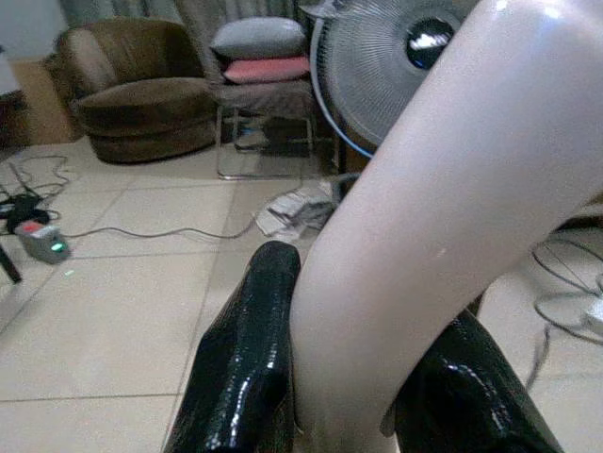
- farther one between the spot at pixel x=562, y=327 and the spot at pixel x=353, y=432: The spot at pixel x=562, y=327.
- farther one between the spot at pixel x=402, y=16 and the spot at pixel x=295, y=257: The spot at pixel x=402, y=16.
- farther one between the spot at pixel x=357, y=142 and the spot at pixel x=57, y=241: The spot at pixel x=57, y=241.
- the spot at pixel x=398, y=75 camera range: 70 cm.
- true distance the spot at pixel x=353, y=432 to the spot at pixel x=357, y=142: 72 cm.
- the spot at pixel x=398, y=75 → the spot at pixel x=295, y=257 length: 71 cm.
